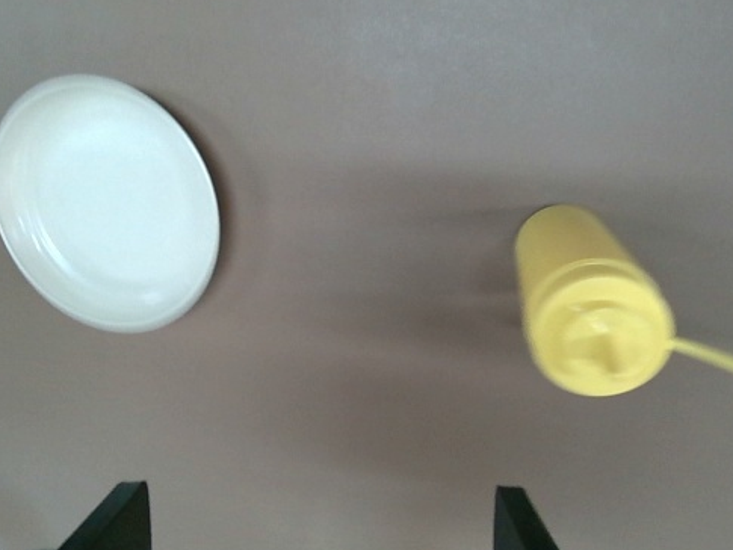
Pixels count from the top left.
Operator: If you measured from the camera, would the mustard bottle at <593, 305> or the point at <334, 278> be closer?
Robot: The mustard bottle at <593, 305>
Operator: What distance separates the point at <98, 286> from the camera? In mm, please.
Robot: 501 millimetres
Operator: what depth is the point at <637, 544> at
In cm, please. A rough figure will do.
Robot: 48 centimetres
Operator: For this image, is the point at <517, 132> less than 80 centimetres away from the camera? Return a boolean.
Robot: True
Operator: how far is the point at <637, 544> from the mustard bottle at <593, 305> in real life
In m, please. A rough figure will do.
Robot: 0.33 metres
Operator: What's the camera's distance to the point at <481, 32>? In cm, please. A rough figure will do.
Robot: 39 centimetres
